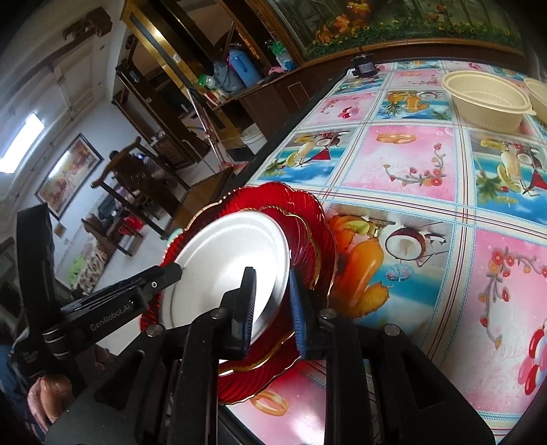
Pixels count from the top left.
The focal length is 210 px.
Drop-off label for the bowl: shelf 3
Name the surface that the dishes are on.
A table with a colorful fruit-patterned tablecloth
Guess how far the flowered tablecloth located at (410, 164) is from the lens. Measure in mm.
The flowered tablecloth located at (410, 164) sits about 175 mm away.
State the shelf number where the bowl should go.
The bowl should go on shelf 3.
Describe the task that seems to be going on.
The gripper seems to be placing a white bowl on a red plate or picking it up from there.
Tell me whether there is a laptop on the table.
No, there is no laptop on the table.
